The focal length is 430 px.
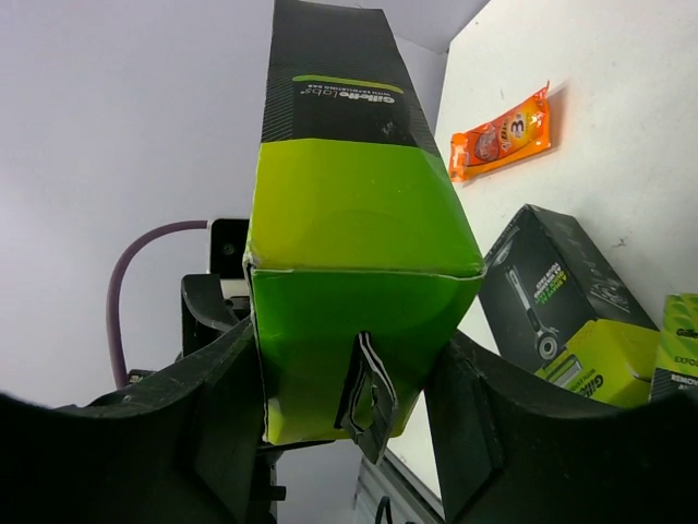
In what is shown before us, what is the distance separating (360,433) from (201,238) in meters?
0.592

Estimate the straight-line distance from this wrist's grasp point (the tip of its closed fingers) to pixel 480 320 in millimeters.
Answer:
386

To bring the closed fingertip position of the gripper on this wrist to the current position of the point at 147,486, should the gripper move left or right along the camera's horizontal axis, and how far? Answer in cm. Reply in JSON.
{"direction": "left", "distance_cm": 2.6}

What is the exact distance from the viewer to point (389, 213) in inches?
3.67

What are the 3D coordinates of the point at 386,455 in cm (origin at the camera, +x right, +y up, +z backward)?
(6.1, -30.1, -66.0)

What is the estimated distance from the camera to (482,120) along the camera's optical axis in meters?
0.596

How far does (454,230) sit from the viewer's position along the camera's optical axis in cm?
9.3

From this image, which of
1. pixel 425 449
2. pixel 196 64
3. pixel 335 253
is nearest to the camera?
pixel 335 253

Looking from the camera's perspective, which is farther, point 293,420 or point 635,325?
point 635,325

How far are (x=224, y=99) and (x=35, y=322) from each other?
0.430 meters

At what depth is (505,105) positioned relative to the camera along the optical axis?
0.550 m

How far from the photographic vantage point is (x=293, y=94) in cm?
12.5

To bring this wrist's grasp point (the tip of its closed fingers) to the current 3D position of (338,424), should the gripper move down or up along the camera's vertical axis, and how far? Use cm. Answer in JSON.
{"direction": "down", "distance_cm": 3.2}

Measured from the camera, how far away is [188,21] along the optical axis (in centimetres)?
67.7

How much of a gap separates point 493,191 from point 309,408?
46.8 cm

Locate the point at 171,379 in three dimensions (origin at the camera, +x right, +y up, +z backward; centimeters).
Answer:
(-3.5, -2.4, -8.6)

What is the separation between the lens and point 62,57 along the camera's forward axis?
622 mm

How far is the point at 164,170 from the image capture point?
0.656 metres

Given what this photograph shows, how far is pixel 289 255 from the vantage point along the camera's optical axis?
83 millimetres

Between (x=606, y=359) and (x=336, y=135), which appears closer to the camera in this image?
(x=336, y=135)

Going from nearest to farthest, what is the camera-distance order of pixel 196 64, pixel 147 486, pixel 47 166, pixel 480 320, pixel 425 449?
pixel 147 486, pixel 480 320, pixel 425 449, pixel 47 166, pixel 196 64

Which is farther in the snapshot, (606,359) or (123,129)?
(123,129)

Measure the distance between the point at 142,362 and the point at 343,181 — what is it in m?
0.636

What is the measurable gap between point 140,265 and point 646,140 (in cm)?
63.0

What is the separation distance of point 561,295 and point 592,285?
22mm

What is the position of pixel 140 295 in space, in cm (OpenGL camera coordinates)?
(-30.7, -5.2, -63.5)

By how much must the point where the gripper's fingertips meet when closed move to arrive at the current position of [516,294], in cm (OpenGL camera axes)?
(14.7, -1.0, -21.4)
